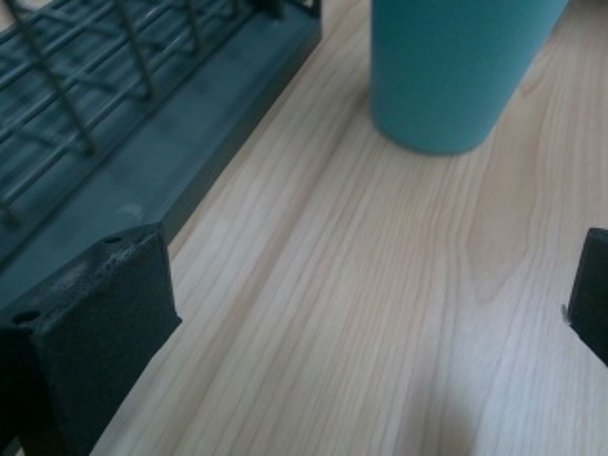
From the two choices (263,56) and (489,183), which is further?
(263,56)

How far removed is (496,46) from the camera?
138 millimetres

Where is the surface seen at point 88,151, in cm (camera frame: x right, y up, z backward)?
(-7.9, 2.8, -15.8)

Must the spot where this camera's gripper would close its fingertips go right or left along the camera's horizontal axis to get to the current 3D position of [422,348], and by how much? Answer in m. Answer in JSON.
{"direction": "right", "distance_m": 0.022}

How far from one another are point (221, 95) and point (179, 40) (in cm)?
3.4

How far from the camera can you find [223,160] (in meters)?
0.178

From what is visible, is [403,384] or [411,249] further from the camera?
[411,249]

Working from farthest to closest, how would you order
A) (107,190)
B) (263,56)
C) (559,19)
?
(559,19)
(263,56)
(107,190)

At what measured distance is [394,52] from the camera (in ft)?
0.512

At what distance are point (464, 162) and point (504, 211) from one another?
0.030m

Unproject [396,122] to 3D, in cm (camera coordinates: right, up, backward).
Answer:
(4.1, 4.6, -17.9)

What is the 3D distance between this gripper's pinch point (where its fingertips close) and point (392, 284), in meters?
0.041

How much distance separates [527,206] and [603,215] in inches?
1.24

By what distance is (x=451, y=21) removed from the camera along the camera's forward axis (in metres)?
0.134

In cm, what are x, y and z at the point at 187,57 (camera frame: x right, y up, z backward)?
(-5.3, 7.7, -19.1)

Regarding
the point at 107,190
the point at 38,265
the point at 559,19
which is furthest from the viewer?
the point at 559,19

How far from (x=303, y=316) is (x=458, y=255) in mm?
64

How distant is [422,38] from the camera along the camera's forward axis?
0.144 m

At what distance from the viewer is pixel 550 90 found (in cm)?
20.9

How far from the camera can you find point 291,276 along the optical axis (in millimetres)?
151

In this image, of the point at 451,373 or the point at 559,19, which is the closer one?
the point at 451,373

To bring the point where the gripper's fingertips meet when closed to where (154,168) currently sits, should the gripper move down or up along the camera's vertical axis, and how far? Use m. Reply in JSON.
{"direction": "up", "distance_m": 0.030}

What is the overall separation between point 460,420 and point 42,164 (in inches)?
6.34

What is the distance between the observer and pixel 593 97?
20.5 cm

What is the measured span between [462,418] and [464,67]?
11.9 cm

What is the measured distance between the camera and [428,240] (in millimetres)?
158

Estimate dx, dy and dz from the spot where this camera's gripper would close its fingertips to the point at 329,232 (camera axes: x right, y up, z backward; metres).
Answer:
(-0.007, 0.006, -0.049)
